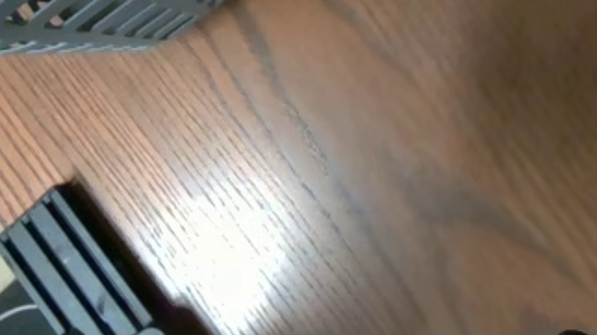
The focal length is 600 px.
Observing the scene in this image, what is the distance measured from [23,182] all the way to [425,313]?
0.26 m

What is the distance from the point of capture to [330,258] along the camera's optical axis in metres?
0.36

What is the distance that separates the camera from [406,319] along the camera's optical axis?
1.162 ft

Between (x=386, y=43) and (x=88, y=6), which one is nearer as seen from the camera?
(x=88, y=6)

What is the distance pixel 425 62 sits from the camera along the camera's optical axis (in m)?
0.34

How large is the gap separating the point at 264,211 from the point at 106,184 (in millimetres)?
103

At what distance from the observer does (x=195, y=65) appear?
0.36 metres

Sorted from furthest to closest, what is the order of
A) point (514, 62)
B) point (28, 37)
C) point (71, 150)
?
point (71, 150)
point (514, 62)
point (28, 37)

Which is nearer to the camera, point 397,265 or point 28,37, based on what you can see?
point 28,37

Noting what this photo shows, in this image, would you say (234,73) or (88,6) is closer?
(88,6)

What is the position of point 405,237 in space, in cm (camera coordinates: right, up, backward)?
(6.0, -4.0, -35.1)

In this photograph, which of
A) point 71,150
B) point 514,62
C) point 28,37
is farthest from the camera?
point 71,150

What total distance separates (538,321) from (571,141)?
0.10 meters

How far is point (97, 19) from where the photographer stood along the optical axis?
225 millimetres

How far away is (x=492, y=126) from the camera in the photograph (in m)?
0.34

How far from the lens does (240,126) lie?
0.36 m

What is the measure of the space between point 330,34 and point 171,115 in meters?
0.11

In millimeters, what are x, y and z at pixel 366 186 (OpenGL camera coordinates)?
(38, -11, -352)

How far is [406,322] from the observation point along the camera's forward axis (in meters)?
0.35

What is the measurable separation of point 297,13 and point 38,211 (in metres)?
0.19

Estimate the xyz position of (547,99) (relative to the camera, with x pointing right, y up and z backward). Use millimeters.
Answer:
(133, 37, -336)

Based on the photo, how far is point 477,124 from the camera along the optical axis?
342mm

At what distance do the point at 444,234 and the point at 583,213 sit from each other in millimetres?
73
